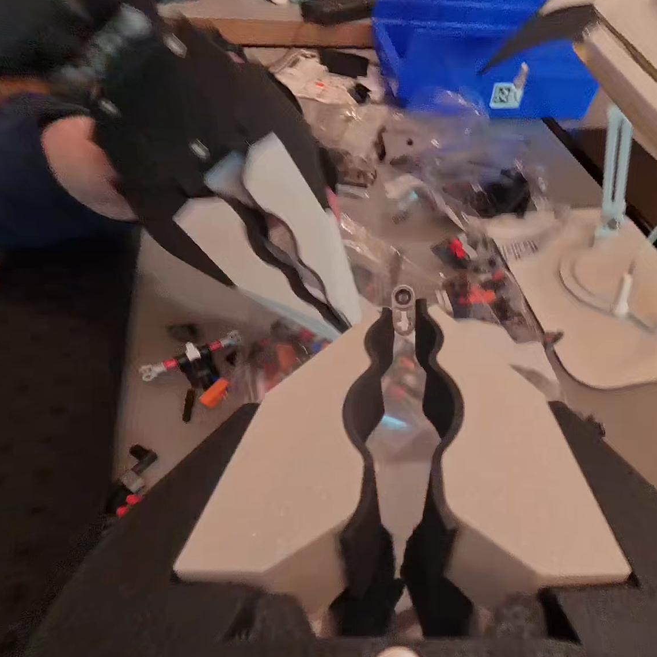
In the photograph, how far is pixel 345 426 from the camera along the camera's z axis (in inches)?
3.45

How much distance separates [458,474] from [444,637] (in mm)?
212

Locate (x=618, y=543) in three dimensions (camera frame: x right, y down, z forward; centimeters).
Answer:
(4.2, 3.1, 6.0)

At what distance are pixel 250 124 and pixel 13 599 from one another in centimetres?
25.2

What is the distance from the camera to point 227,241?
0.756 ft

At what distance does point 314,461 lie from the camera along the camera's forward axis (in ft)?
0.266

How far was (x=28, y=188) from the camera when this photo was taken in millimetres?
368

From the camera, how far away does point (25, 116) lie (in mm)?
359

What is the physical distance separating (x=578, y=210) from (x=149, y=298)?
0.442 metres

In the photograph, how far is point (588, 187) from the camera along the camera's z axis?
20.36 inches

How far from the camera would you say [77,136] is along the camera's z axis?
322 millimetres

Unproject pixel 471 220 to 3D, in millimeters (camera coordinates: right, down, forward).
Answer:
(134, -99, 415)

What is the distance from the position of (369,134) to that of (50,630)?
542mm

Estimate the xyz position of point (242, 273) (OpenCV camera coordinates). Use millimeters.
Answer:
(-37, -25, 231)

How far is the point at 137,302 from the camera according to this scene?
410mm

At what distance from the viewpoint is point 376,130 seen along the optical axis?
1.746 feet
